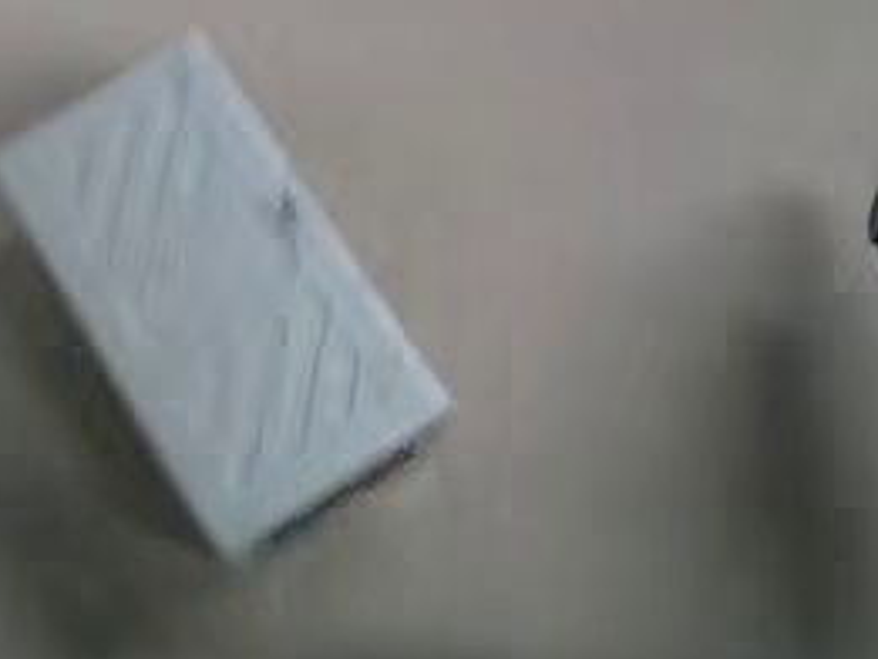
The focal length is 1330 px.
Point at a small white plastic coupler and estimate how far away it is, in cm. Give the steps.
Location: (213, 294)
Endpoints: (85, 97), (343, 495)
Apparent size = √((343 - 85)² + (495 - 97)²) = 474 px
Actual size ≈ 3.4 cm
Depth = focal length × actual size / apparent size = 1330 × 3.4 / 474 = 9.5 cm
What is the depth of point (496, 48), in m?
0.113
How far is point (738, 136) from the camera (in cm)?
10.8
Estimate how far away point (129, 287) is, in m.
0.092
